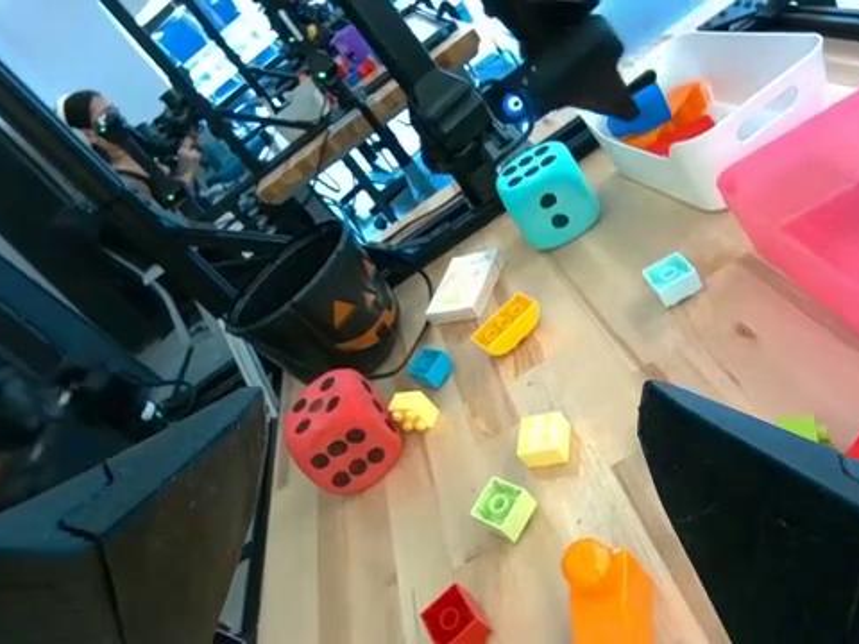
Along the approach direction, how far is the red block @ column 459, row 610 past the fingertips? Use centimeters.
18
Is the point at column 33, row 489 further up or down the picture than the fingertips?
down
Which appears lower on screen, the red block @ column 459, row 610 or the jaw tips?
the red block @ column 459, row 610
